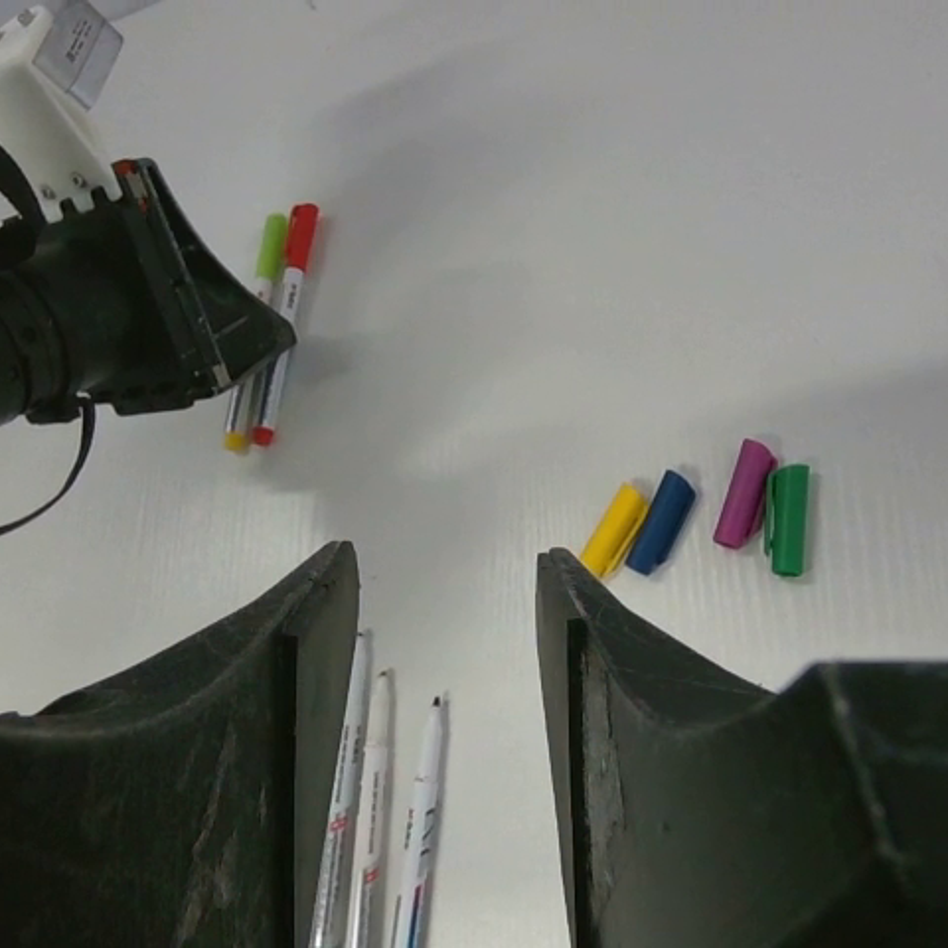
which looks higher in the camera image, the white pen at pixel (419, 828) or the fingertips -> In the camera image, the fingertips appear higher than the white pen at pixel (419, 828).
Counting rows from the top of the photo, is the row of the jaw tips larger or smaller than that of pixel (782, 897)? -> The row number is smaller for the jaw tips.
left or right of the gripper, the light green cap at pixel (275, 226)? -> The light green cap at pixel (275, 226)? left.
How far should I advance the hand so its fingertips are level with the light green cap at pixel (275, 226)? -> Close to 12.0 inches.
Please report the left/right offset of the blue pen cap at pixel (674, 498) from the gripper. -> Roughly 3.1 inches to the right for the blue pen cap at pixel (674, 498).
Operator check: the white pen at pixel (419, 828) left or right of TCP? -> For the white pen at pixel (419, 828), it's left.
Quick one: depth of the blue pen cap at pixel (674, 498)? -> That's 11.9 inches.
